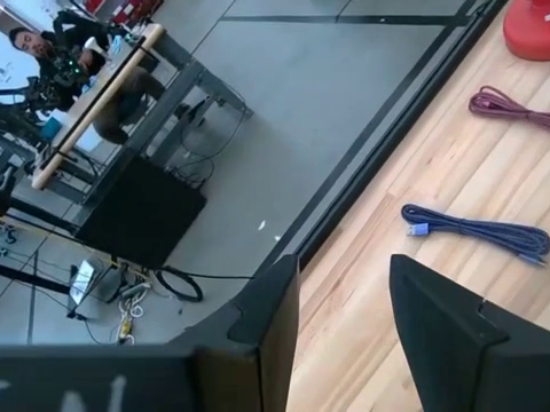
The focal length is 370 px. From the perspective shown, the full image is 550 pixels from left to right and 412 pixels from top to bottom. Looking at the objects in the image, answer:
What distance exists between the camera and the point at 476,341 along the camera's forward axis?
0.058 m

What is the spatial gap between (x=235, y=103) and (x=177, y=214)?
3.119ft

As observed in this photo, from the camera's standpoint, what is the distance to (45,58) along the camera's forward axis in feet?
9.292

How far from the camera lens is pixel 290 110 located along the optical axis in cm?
253.5

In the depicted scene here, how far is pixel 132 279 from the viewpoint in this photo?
2.723 m

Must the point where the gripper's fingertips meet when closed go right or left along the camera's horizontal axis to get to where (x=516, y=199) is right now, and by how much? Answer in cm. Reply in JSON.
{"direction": "right", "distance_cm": 24.0}

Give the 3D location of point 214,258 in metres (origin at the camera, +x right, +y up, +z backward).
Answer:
(-0.352, -0.313, -2.271)

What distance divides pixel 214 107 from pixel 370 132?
74.12 inches

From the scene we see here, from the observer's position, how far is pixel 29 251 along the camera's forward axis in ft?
12.219

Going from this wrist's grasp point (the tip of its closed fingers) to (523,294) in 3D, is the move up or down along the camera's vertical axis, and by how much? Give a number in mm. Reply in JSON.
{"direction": "down", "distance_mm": 65}

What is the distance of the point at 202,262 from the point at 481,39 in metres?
2.045

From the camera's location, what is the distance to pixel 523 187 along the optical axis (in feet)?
1.233

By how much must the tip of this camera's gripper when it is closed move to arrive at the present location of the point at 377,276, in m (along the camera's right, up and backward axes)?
(0.106, -0.067, -0.340)

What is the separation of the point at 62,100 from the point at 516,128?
3.072 metres

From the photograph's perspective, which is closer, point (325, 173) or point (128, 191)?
point (325, 173)

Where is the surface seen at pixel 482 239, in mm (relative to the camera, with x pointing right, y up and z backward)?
(224, -36, -377)

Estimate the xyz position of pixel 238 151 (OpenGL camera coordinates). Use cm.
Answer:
(-25.1, 39.2, -272.7)

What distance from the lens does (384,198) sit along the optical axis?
501 mm

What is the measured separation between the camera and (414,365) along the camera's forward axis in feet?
0.280

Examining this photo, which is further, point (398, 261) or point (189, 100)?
point (189, 100)

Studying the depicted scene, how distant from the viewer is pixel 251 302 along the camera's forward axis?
0.074 meters

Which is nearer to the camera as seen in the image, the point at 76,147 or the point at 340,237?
the point at 340,237

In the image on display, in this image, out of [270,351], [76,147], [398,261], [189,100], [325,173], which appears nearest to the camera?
[270,351]

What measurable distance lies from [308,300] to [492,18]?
495 millimetres

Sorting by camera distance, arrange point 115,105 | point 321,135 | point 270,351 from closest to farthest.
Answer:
point 270,351
point 321,135
point 115,105

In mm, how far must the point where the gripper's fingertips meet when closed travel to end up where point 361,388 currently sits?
344

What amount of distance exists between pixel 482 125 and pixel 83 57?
9.739 ft
